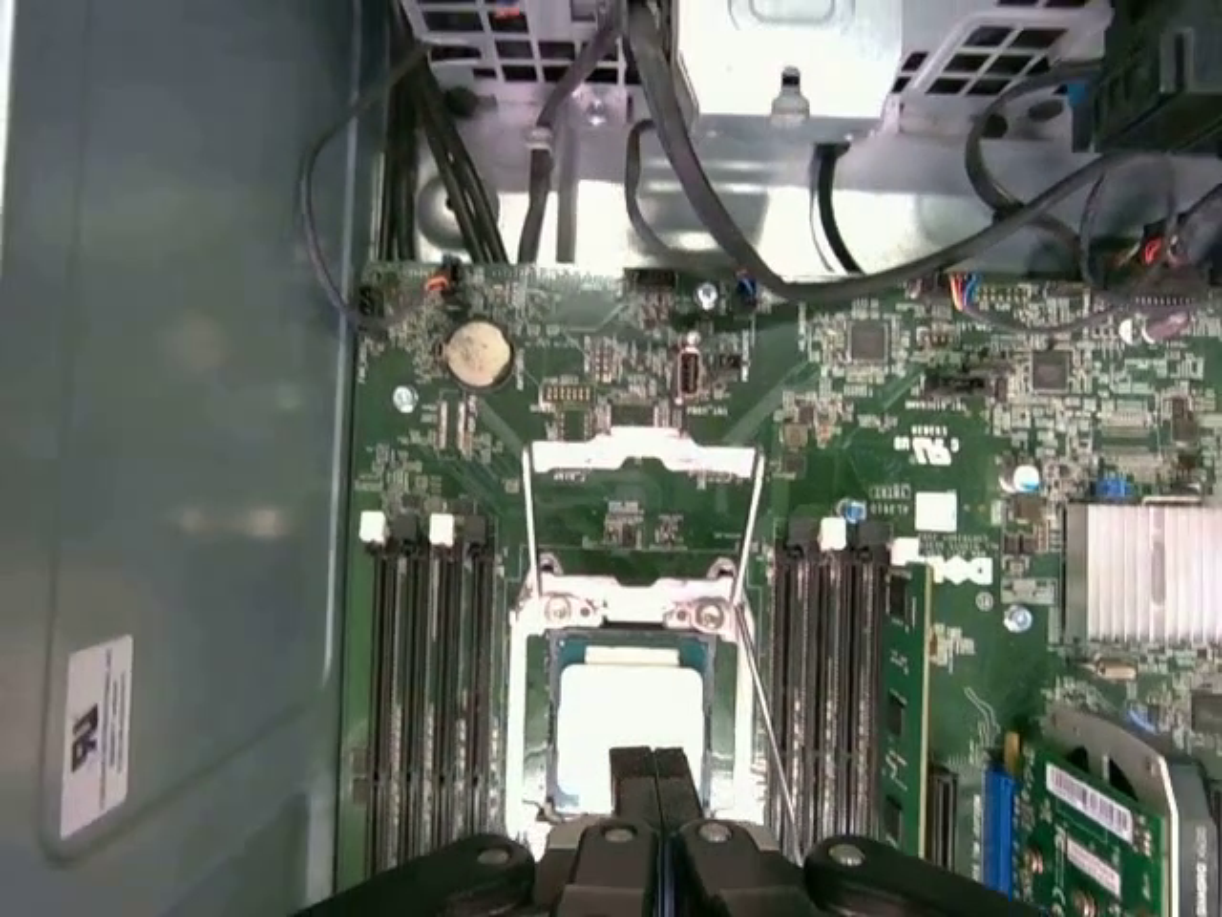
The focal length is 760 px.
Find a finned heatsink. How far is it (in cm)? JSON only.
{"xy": [1146, 570], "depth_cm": 22.7}
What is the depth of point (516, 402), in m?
0.240
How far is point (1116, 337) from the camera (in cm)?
23.9
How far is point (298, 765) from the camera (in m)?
0.213
